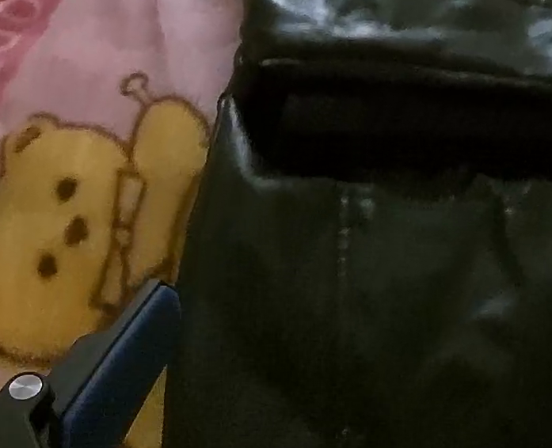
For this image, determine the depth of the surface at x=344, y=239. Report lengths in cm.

20.2

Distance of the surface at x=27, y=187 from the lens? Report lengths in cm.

23.5

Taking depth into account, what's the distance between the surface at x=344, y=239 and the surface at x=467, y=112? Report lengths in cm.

9.6

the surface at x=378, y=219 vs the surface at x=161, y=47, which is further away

surface at x=161, y=47

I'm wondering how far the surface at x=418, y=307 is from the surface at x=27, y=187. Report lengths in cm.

20.0

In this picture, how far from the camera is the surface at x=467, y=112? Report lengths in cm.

22.9

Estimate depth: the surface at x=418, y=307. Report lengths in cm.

18.5

